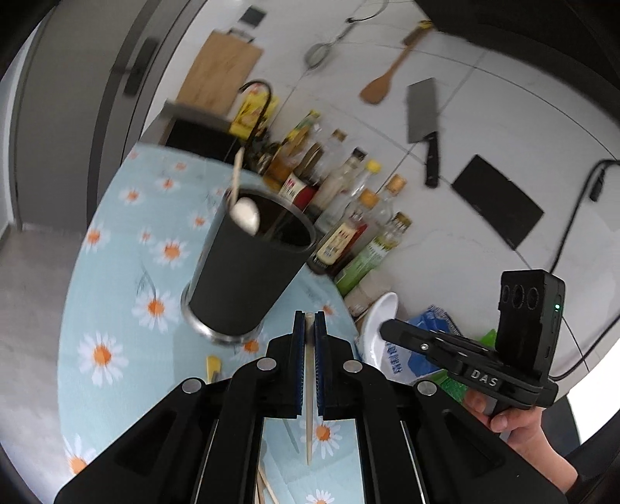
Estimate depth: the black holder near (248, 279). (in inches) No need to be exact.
Maybe 9 inches.
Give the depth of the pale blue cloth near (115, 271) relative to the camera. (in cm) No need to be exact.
That's 24 centimetres.
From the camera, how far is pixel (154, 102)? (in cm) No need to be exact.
72 centimetres.
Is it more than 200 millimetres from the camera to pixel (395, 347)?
yes
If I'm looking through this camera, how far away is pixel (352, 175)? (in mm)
I'd estimate 536 millimetres.
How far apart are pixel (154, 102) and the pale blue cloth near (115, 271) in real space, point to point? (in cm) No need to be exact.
It's about 96 centimetres.
